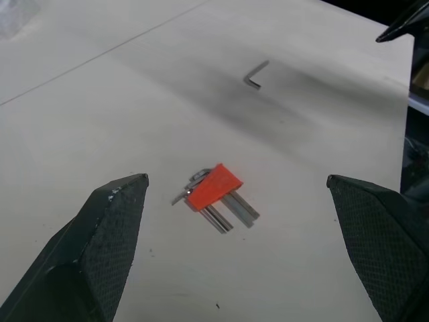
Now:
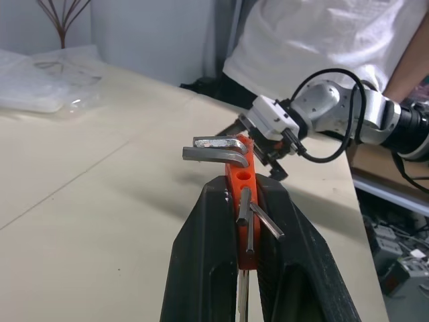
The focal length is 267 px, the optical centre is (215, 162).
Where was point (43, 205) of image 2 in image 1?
[111, 55]
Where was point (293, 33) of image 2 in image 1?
out of view
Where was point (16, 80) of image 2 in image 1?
out of view
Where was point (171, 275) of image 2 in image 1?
on the gripper
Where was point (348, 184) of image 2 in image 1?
[402, 77]
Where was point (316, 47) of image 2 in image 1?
out of view
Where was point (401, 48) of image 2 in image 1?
out of view
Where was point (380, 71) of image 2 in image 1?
out of view
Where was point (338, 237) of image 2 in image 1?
[374, 116]
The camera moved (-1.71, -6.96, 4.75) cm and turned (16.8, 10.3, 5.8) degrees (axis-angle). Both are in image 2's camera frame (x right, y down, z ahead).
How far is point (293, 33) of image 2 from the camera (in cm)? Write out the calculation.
Match in image 1: out of view, so can't triangulate
Estimated depth ≈ 62.5 cm
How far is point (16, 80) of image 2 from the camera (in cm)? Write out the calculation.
Match in image 1: out of view, so can't triangulate
Estimated depth ≈ 42.4 cm
